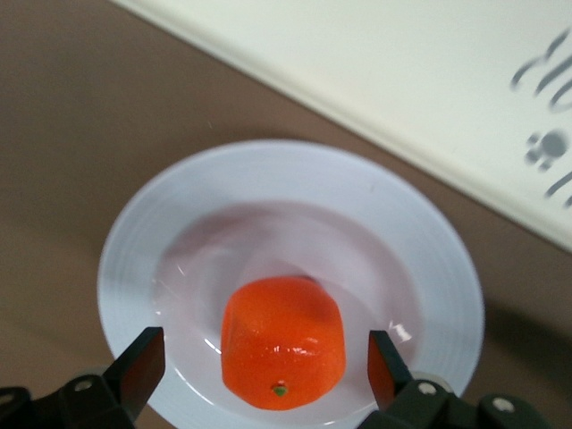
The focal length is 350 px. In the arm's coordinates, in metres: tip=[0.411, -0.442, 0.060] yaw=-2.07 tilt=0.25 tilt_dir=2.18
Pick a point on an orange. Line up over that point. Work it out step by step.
Orange: at (284, 335)
Spot straight below the gripper: (267, 349)
Offset right in the picture: about 0.007 m
Offset up in the picture: about 0.005 m
Picture right, in the arm's axes = (cos(yaw), sin(yaw)) = (cos(-2.07), sin(-2.07)) = (-0.479, -0.878)
Picture up, in the arm's axes = (-sin(yaw), cos(yaw)) = (0.878, -0.479)
Move = offset right * picture right + offset up * picture up = 0.007 * (-0.479, -0.878) + 0.005 * (0.878, -0.479) = (0.001, -0.009) m
New position = tip + move = (0.411, -0.442) + (0.001, -0.009) = (0.412, -0.451) m
Length of the move = sqrt(0.001^2 + (-0.009)^2) = 0.009 m
Lined up already (within 0.02 m)? 0.009 < 0.02, so yes
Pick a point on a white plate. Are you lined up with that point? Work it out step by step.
White plate: at (402, 224)
Spot straight below the gripper: (267, 349)
Offset right in the picture: about 0.066 m
Offset up in the picture: about 0.051 m
Picture right, in the arm's axes = (cos(yaw), sin(yaw)) = (cos(-2.07), sin(-2.07)) = (-0.479, -0.878)
Picture up, in the arm's axes = (-sin(yaw), cos(yaw)) = (0.878, -0.479)
Move = offset right * picture right + offset up * picture up = 0.066 * (-0.479, -0.878) + 0.051 * (0.878, -0.479) = (0.013, -0.082) m
New position = tip + move = (0.411, -0.442) + (0.013, -0.082) = (0.424, -0.524) m
Length of the move = sqrt(0.013^2 + (-0.082)^2) = 0.083 m
Lined up (within 0.02 m)? 0.083 >= 0.02, so no
